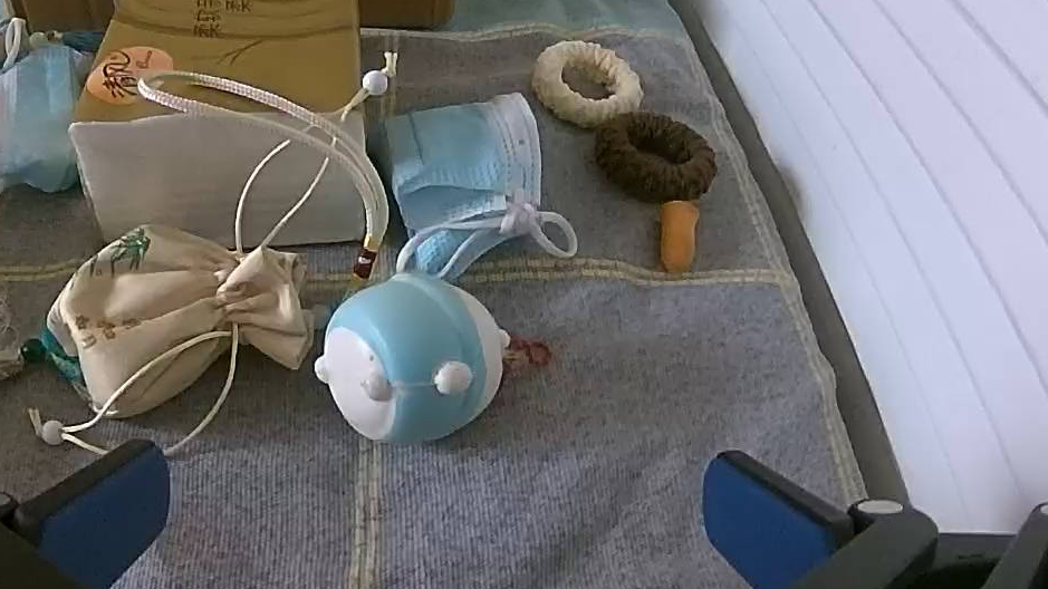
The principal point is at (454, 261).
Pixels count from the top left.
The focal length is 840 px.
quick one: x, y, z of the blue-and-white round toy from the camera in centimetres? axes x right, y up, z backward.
(-0.6, -2.3, -21.1)
